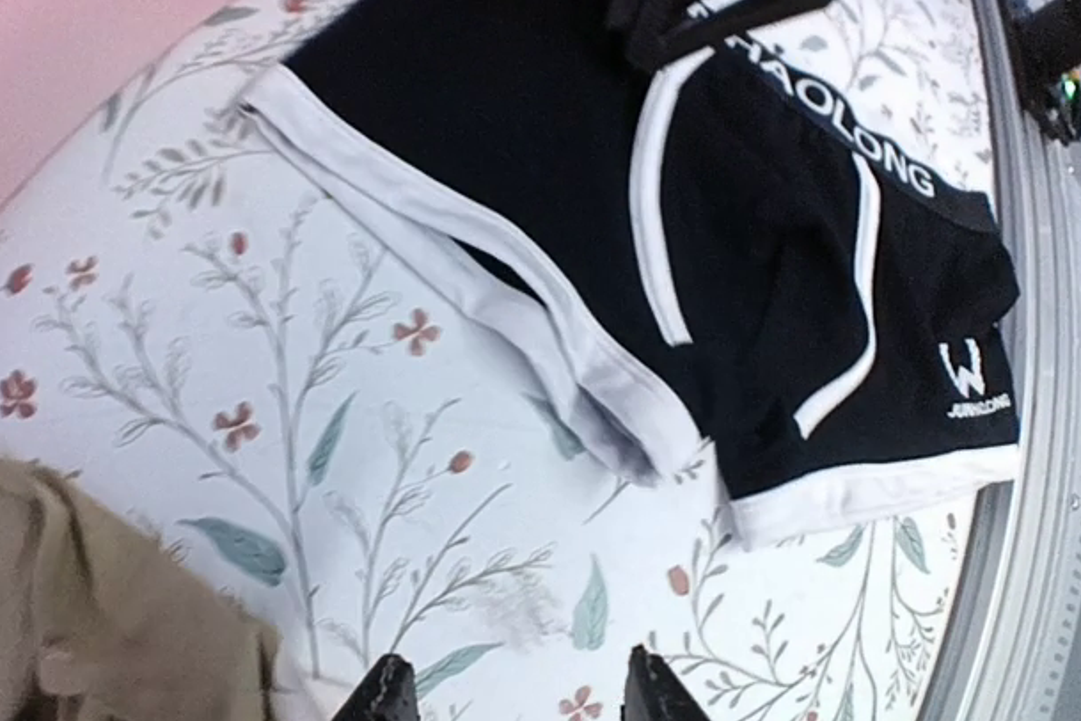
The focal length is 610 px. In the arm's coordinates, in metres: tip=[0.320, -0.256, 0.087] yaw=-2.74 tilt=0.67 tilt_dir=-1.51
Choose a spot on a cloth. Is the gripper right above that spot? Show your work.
Cloth: at (112, 684)
Spot straight below the gripper: (452, 595)
Offset right in the picture ~ -0.094 m
Offset up in the picture ~ -0.022 m
Picture right, in the arm's axes = (cos(yaw), sin(yaw)) = (cos(-2.74), sin(-2.74)) = (-0.920, -0.391)
Picture up, in the arm's axes = (-sin(yaw), cos(yaw)) = (0.391, -0.920)
Move = offset right * picture right + offset up * picture up = -0.094 * (-0.920, -0.391) + (-0.022) * (0.391, -0.920) = (0.078, 0.057) m
Goal = tip + move = (0.320, -0.256) + (0.078, 0.057) = (0.398, -0.199) m
Length of the move = sqrt(0.078**2 + 0.057**2) = 0.097 m
Lined up (within 0.02 m)? 0.097 >= 0.02, so no
